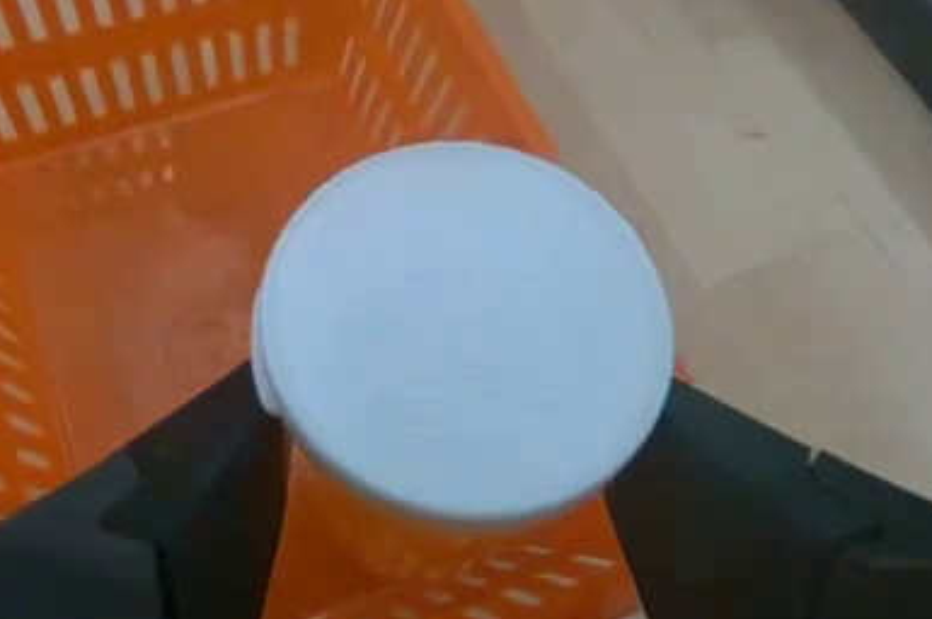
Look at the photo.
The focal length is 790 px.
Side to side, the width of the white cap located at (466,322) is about 2 inches.
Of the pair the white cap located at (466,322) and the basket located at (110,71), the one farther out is the basket.
